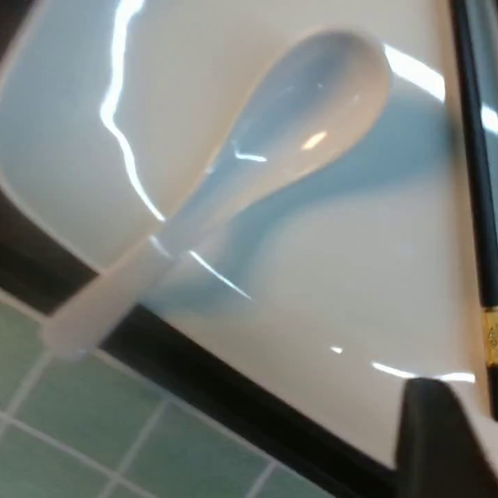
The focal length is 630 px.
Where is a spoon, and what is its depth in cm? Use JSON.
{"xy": [319, 95], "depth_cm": 20.7}
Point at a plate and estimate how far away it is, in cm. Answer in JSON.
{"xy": [326, 292], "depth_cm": 22.8}
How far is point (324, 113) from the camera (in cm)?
20.9
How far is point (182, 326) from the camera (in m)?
0.237
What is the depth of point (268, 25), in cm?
22.7
